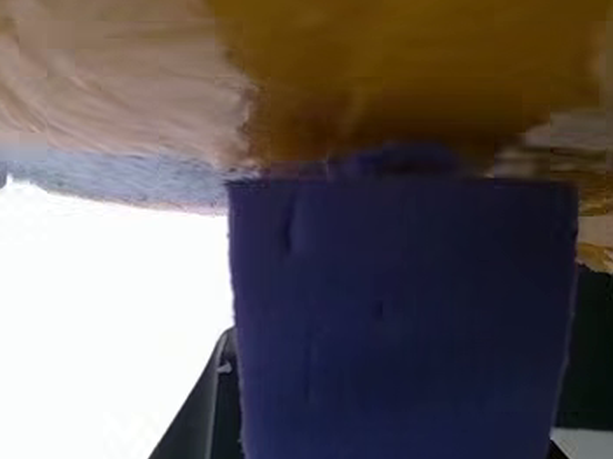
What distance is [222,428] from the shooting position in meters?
0.07

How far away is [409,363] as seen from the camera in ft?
0.18

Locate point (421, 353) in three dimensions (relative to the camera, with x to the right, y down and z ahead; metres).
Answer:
(0.009, 0.010, 0.056)

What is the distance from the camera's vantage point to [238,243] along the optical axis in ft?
0.17

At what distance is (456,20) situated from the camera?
4.4 centimetres

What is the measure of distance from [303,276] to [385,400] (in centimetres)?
1.3

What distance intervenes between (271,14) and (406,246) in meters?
0.02

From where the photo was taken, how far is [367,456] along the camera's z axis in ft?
0.19

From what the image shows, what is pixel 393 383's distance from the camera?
0.06m

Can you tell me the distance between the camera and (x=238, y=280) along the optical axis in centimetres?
5.4

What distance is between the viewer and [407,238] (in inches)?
2.11

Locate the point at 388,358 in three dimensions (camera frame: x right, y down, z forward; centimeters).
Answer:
(0.7, 1.0, 5.5)

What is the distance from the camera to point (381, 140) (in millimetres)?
60

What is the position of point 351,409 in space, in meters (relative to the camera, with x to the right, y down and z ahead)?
(0.004, 0.015, 0.056)
